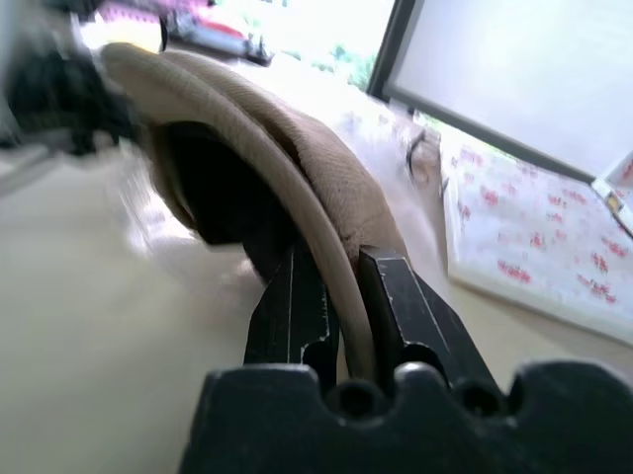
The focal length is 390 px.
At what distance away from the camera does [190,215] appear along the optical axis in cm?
17.9

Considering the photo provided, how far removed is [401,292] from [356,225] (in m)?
0.024

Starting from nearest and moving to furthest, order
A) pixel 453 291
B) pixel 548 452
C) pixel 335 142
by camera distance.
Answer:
1. pixel 548 452
2. pixel 335 142
3. pixel 453 291

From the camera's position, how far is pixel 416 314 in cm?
6.7

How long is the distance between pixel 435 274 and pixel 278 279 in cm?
29.3

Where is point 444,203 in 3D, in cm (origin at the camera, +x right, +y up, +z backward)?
(15.7, 3.9, -45.9)

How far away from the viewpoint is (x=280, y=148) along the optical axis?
9.1 cm

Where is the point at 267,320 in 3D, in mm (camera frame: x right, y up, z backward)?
(-8, -15, -68)

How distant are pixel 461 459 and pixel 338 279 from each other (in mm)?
36

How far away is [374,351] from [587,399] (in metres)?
0.033

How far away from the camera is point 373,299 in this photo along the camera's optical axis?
74 mm

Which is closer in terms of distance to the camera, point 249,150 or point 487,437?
point 487,437

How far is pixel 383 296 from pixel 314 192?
2.9cm

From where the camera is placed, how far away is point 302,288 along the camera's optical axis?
0.073 metres

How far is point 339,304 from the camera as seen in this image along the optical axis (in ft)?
0.241

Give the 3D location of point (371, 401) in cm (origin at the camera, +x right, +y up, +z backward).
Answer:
(1.0, -2.6, -6.2)

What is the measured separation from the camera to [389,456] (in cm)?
4.9

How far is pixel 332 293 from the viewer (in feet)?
0.244

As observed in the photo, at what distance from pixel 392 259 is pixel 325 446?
4.0 cm

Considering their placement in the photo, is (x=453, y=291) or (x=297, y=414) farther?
(x=453, y=291)

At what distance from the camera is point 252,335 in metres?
0.067

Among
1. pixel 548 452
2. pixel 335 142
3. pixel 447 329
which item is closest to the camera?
pixel 548 452

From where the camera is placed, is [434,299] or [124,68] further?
[124,68]
